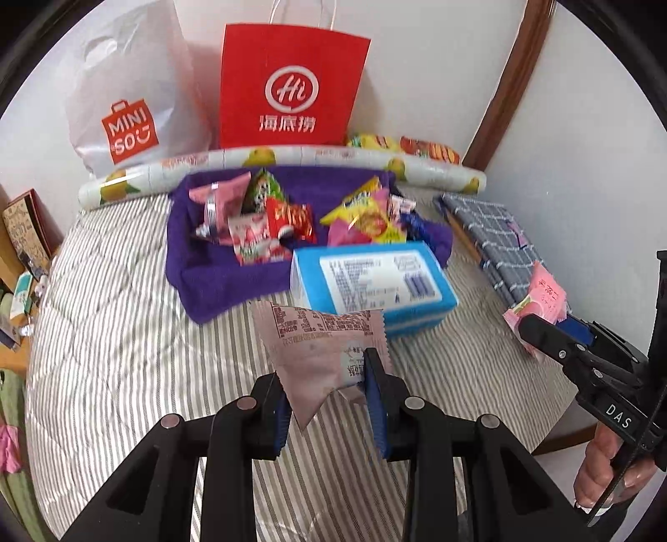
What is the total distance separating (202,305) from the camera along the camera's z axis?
0.23 meters

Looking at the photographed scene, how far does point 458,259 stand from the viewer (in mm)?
383

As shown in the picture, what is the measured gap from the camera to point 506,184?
1.862 feet

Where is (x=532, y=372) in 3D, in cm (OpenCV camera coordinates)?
(30.6, 12.3, 27.8)

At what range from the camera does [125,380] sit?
0.587ft

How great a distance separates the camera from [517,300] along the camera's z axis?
1.027ft

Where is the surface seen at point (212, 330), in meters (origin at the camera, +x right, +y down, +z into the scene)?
(-0.115, 0.041, 0.234)

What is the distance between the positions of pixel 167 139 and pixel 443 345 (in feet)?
1.60

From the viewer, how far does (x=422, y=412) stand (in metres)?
0.07

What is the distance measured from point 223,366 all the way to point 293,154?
0.33 meters

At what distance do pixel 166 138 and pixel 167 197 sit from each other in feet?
0.32

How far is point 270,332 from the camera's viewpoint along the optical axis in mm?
91

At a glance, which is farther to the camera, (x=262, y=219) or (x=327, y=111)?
(x=327, y=111)

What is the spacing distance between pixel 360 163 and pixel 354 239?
19.7cm

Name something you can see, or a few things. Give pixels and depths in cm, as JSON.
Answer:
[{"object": "striped bedding", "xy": [125, 334], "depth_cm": 20.5}, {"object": "mauve snack packet", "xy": [321, 350], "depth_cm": 9.9}]

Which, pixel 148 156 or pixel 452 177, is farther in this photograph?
pixel 452 177

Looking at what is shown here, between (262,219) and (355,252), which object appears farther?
(262,219)

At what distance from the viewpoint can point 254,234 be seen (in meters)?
0.29
